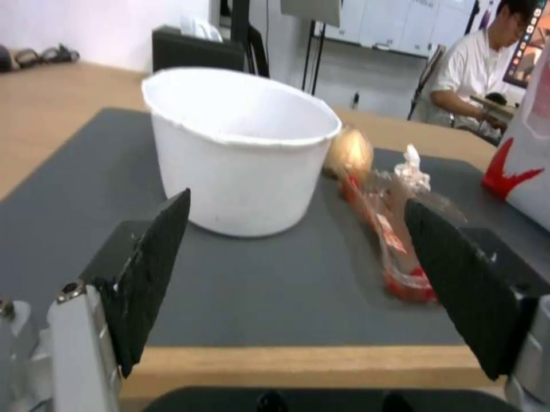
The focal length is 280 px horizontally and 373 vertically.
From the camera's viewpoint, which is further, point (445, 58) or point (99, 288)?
point (445, 58)

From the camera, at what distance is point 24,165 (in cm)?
33.6

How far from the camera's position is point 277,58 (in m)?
2.80

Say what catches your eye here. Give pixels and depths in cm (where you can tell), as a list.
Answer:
- beige wrapped ball [350,151]: 43.6 cm
- crumpled white tissue [413,165]: 49.0 cm
- clear hinged tray [396,234]

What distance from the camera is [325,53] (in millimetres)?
2877

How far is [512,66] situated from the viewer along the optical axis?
1.26 m

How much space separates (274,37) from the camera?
272.6 cm

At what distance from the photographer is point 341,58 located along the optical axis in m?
2.92

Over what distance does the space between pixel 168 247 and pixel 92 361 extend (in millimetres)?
48

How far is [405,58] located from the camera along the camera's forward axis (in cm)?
299.4

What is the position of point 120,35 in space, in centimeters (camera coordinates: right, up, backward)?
(-39.0, 32.9, -69.9)

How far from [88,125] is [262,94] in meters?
0.28

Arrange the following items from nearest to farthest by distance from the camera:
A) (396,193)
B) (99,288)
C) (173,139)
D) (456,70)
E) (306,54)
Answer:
(99,288) < (173,139) < (396,193) < (456,70) < (306,54)

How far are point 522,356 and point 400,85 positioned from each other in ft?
11.46

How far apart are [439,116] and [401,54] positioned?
1235mm

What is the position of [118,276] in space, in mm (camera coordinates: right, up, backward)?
(-43, -14, -77)

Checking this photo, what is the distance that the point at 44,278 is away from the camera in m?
0.23

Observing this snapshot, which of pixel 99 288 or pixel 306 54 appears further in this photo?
pixel 306 54
